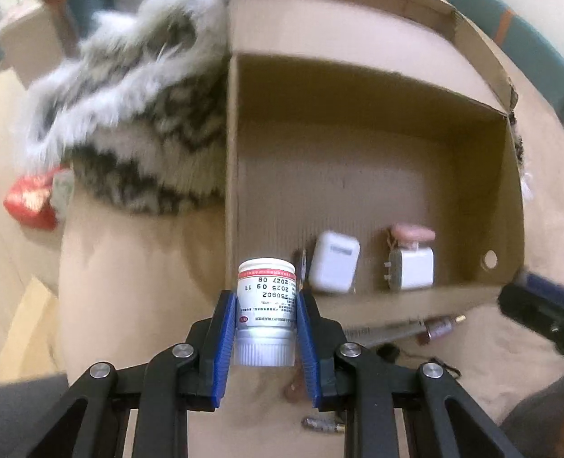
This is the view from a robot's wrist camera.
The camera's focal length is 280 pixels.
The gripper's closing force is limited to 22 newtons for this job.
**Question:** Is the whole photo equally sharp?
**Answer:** No, the image is rather soft, and some areas near the edges look blurry.

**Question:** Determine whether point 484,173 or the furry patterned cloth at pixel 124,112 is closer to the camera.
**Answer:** That's the furry patterned cloth at pixel 124,112.

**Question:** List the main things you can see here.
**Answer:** Black gripper, white bottle, open cardboard box, small white objects, fluffy grey-and-white material

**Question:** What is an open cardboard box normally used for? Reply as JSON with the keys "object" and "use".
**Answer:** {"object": "cardboard box", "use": "storing or carrying things"}

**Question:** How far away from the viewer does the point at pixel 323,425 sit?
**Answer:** Depth: 202 mm.

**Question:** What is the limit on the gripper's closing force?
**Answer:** The closing force is limited to 22 newtons.

